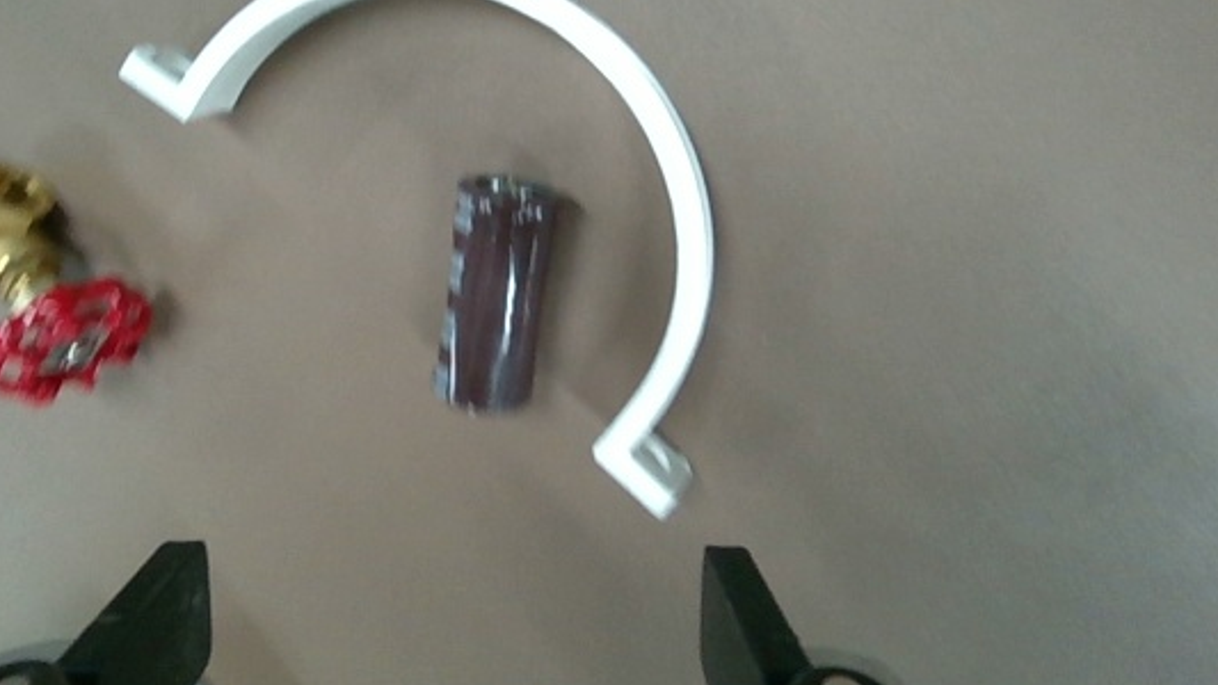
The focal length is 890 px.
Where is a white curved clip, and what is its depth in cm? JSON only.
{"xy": [659, 138], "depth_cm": 22.0}
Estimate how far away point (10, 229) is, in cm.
28.1
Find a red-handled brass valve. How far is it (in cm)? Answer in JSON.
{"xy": [37, 307], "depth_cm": 25.5}
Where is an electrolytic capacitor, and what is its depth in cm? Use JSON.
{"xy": [499, 293], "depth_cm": 23.7}
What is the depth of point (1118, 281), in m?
0.220
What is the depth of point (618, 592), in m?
0.276
